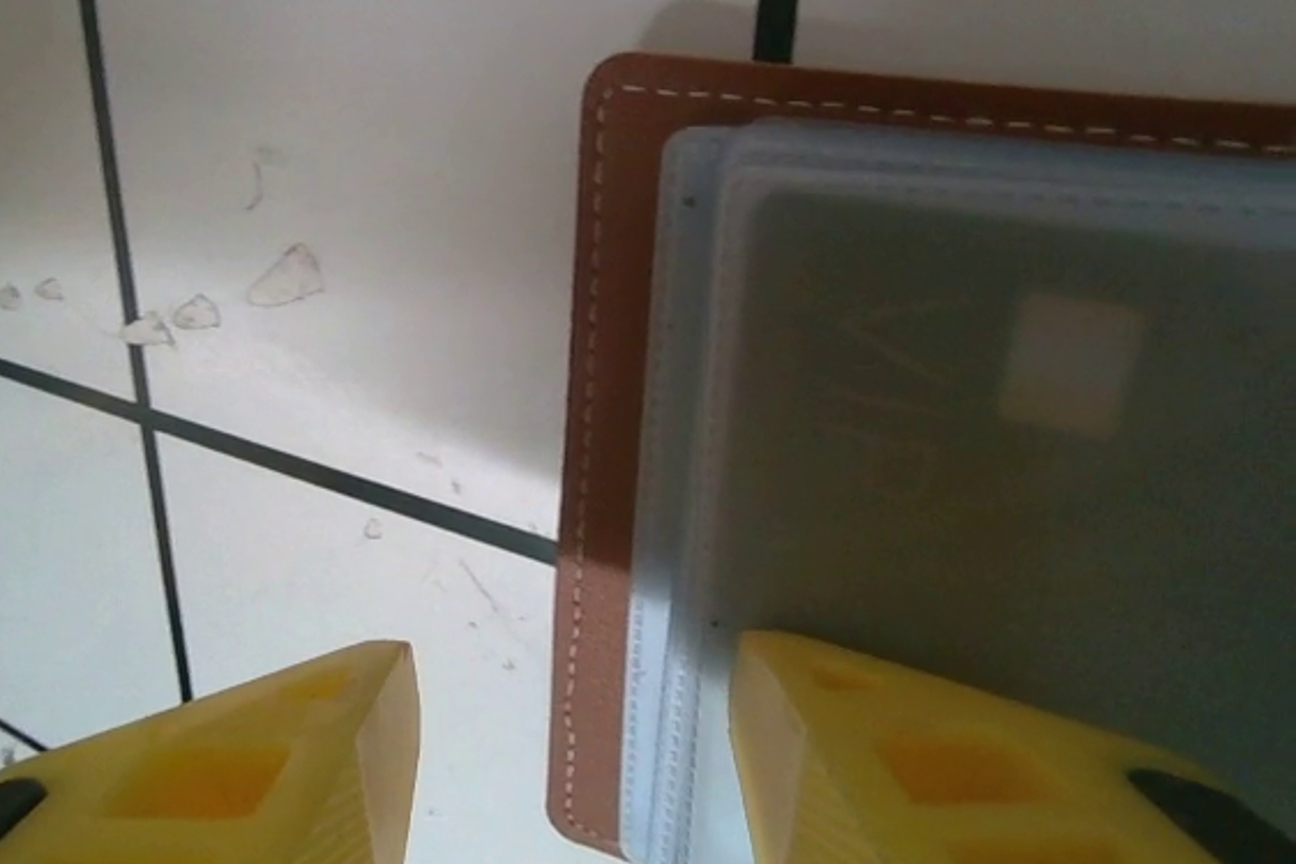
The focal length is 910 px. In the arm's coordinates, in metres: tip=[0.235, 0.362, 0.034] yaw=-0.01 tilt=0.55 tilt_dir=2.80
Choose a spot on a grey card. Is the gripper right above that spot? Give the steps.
Grey card: at (1022, 505)
Where the gripper would land: (636, 619)
Gap right in the image ≈ 0.038 m
Gap up in the image ≈ 0.025 m
Image right, in the arm's axes = (cos(yaw), sin(yaw)) = (cos(-0.01), sin(-0.01)) = (1.000, -0.010)
Image up, in the arm's axes = (-sin(yaw), cos(yaw)) = (0.010, 1.000)
Move = gap right × image right + gap up × image up = 0.038 × (1.000, -0.010) + 0.025 × (0.010, 1.000) = (0.038, 0.025) m
Goal = tip + move = (0.235, 0.362) + (0.038, 0.025) = (0.273, 0.387) m
Distance to move = √(0.038² + 0.025²) = 0.045 m
Lined up (within 0.02 m)? 0.045 ≥ 0.02, so no
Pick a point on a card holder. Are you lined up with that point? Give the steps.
Card holder: at (593, 480)
Where the gripper would land: (636, 619)
Gap right in the image ≈ -0.006 m
Gap up in the image ≈ 0.016 m
Image right, in the arm's axes = (cos(yaw), sin(yaw)) = (cos(-0.01), sin(-0.01)) = (1.000, -0.010)
Image up, in the arm's axes = (-sin(yaw), cos(yaw)) = (0.010, 1.000)
Move = gap right × image right + gap up × image up = -0.006 × (1.000, -0.010) + 0.016 × (0.010, 1.000) = (-0.006, 0.016) m
Goal = tip + move = (0.235, 0.362) + (-0.006, 0.016) = (0.229, 0.378) m
Distance to move = √((-0.006)² + 0.016²) = 0.017 m
Lined up (within 0.02 m)? 0.017 < 0.02, so yes
